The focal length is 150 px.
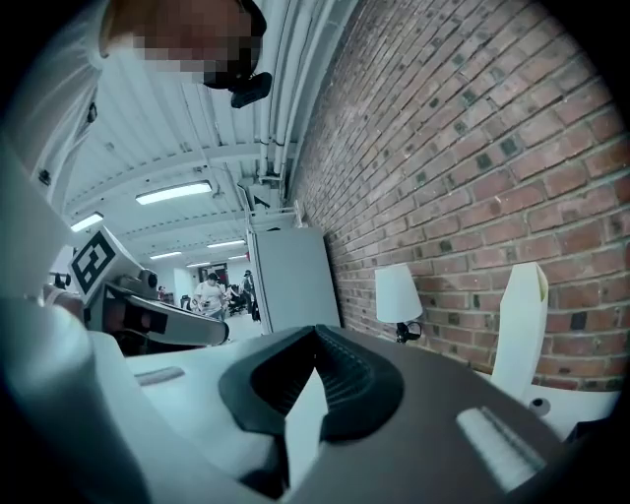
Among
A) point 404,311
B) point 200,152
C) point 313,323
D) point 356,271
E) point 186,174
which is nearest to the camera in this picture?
point 404,311

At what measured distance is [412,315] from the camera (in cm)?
38.7

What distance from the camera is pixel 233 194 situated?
2.691m

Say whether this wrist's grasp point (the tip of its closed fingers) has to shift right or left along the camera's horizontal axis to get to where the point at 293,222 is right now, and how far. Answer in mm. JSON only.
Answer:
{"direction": "left", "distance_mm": 269}

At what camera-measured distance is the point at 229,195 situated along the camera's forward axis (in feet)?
8.799

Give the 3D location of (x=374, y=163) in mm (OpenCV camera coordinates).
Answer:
(280, -410, 597)

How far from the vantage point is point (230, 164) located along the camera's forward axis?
1955mm

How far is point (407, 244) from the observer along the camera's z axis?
523 mm

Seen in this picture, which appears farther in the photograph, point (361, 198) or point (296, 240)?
point (296, 240)

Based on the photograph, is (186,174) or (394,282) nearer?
(394,282)

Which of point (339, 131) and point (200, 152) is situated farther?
point (200, 152)

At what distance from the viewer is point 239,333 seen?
315.6 centimetres

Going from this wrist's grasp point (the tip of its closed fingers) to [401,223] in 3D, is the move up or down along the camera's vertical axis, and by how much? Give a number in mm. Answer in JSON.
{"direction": "up", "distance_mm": 167}

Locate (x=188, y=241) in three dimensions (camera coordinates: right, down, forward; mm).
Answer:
(-3782, -325, 3681)

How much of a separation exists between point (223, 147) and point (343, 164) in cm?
176.4

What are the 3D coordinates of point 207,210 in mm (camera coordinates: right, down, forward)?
(-2480, -984, 2942)

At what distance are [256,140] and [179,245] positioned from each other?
4213 millimetres

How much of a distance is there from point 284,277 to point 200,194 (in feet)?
9.079

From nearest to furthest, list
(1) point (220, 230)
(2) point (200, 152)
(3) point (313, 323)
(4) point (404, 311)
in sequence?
(4) point (404, 311)
(3) point (313, 323)
(2) point (200, 152)
(1) point (220, 230)

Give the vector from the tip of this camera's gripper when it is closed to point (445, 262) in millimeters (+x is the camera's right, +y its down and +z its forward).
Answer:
(426, -21, 274)

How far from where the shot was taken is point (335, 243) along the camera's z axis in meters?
1.129

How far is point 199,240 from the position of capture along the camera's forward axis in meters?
3.811

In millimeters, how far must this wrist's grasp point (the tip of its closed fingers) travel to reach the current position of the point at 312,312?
994

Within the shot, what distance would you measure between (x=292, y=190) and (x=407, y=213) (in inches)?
80.24

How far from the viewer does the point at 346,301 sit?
42.57 inches

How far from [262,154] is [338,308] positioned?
1.821m

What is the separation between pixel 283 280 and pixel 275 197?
1984 millimetres
